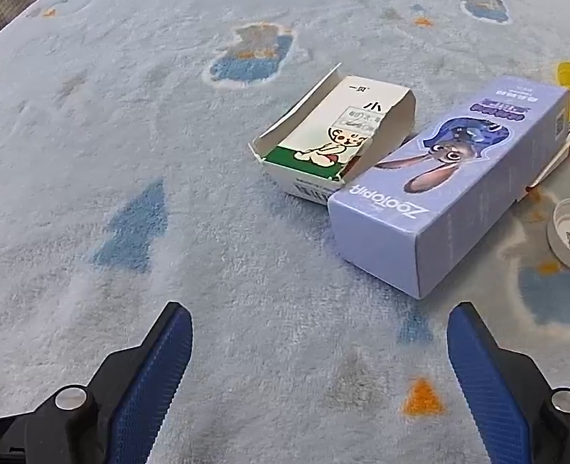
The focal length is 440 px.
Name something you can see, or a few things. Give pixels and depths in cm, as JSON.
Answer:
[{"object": "open white carton", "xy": [339, 137], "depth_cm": 18.4}, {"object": "blue fleece-covered table", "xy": [175, 95], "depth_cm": 25.1}, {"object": "purple cartoon box", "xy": [449, 187], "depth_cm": 15.0}]

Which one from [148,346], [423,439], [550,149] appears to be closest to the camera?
[148,346]

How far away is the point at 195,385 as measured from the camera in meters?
0.149

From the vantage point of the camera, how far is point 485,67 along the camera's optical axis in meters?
0.278

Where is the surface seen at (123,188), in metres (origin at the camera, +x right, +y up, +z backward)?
(-0.080, 0.020, -0.206)

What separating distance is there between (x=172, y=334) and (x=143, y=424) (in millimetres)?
28

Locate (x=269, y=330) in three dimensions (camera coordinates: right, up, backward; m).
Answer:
(-0.006, -0.037, -0.163)

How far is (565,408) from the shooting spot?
6.7 centimetres

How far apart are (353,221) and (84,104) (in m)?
0.193

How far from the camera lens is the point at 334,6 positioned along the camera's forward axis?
12.94 inches

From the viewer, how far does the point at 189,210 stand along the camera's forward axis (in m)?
0.198

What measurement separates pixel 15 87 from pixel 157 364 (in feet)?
0.909

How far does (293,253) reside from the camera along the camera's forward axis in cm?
18.4

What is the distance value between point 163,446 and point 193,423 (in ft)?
0.046

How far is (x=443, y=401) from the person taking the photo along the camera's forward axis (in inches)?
5.67

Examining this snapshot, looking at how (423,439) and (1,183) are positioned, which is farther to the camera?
(1,183)

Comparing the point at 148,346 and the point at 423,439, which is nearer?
the point at 148,346

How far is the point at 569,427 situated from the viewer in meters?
0.062
